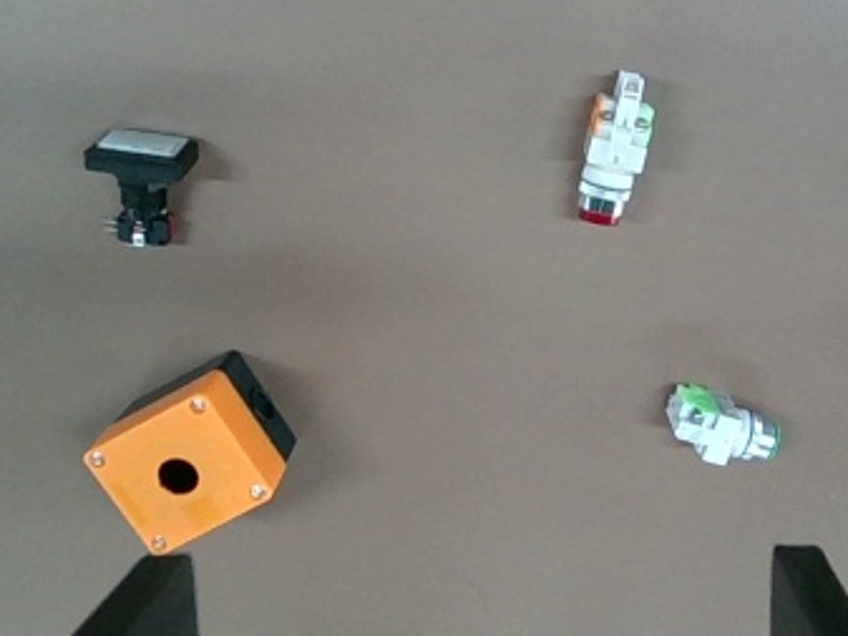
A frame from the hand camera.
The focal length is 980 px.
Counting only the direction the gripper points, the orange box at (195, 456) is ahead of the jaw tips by 34.3 cm.
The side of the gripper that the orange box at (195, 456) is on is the left.
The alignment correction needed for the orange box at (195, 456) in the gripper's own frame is 17.9 cm left and 10.2 cm down.
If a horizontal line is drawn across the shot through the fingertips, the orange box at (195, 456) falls above it.
